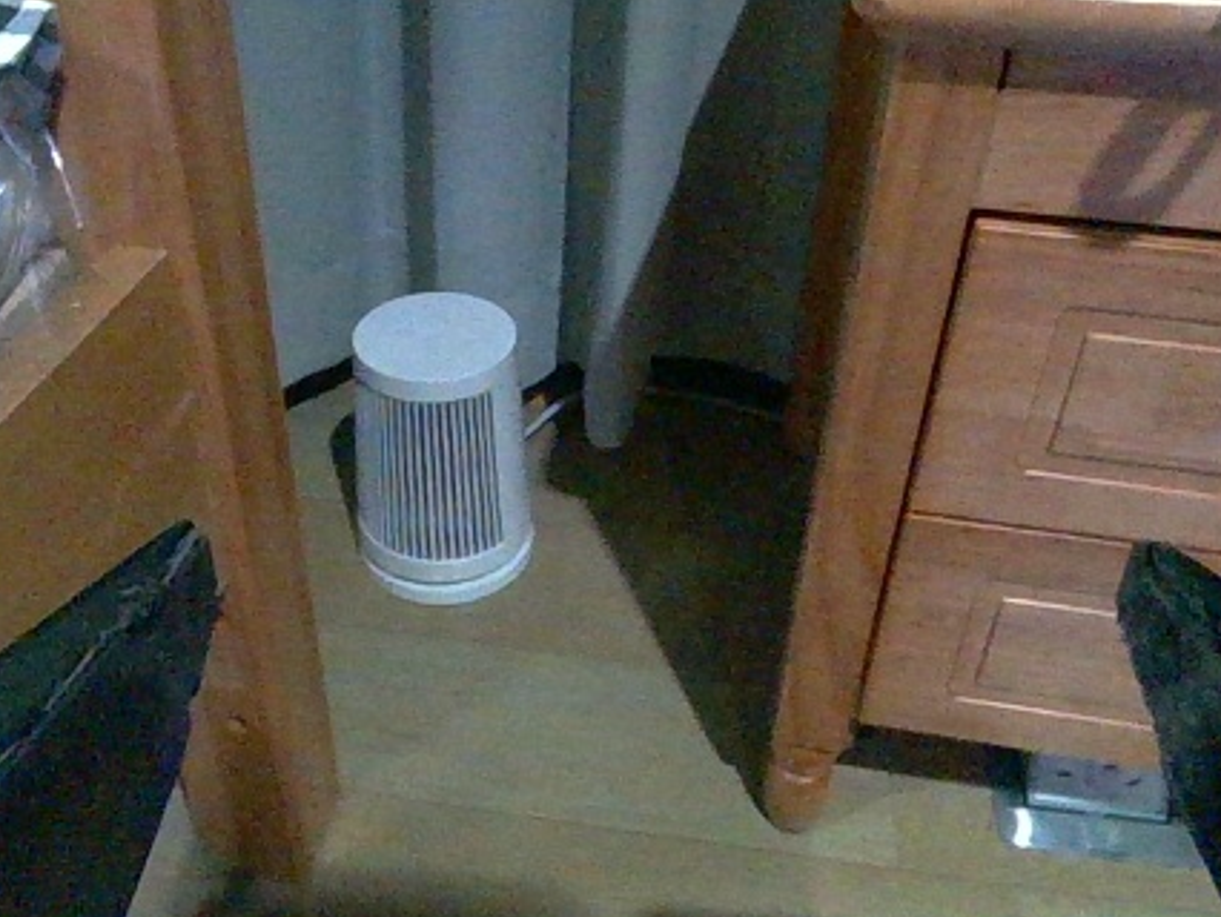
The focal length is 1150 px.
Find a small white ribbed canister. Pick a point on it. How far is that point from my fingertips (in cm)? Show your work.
Where the fingertips would meet: at (662, 573), depth ≈ 10.2 cm
Small white ribbed canister: at (442, 445), depth ≈ 78.2 cm
Forward = object depth - fingertip depth = 78.2 - 10.2 = 68.0 cm
Right of the fingertips ≈ -9.0 cm
Down from the fingertips ≈ 5.6 cm
Total distance = √(forward² + right² + down²) = √(68.0² + (-9.0)² + 5.6²) = 68.8 cm
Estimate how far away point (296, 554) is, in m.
0.536
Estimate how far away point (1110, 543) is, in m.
0.496
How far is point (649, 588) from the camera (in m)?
0.830
